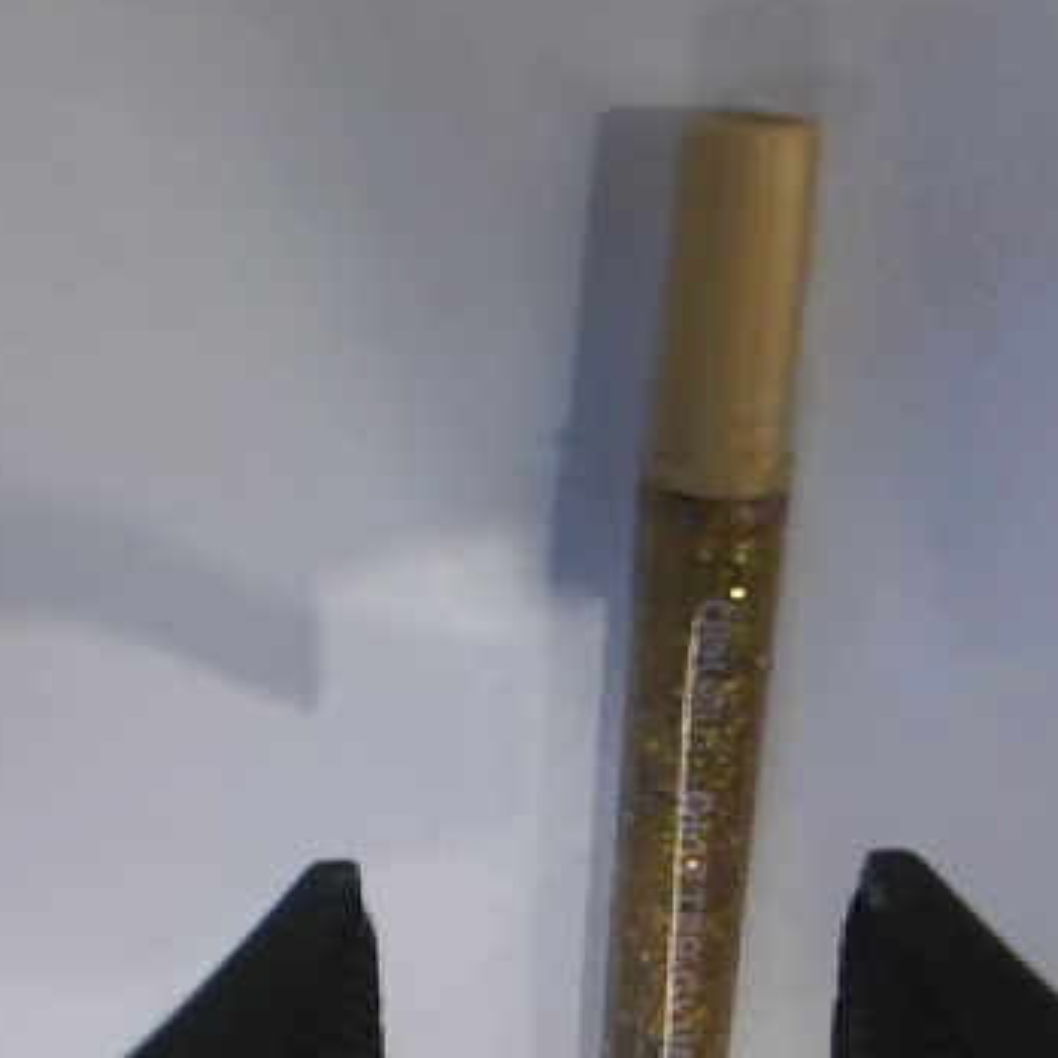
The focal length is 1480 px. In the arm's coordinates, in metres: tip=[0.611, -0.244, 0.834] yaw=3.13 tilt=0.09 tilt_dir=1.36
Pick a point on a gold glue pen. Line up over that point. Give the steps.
Gold glue pen: pixel (686, 692)
Spot straight below the gripper: (602, 664)
Offset right in the image ≈ 0.009 m
Offset up in the image ≈ 0.003 m
Image right, in the arm's axes = (cos(yaw), sin(yaw)) = (cos(3.13), sin(3.13)) = (-1.000, 0.012)
Image up, in the arm's axes = (-sin(yaw), cos(yaw)) = (-0.012, -1.000)
Move = offset right × image right + offset up × image up = 0.009 × (-1.000, 0.012) + 0.003 × (-0.012, -1.000) = (-0.009, -0.003) m
New position = tip + move = (0.611, -0.244) + (-0.009, -0.003) = (0.602, -0.247) m
Length of the move = √((-0.009)² + (-0.003)²) = 0.009 m
Lined up already (within 0.02 m)? 0.009 < 0.02, so yes
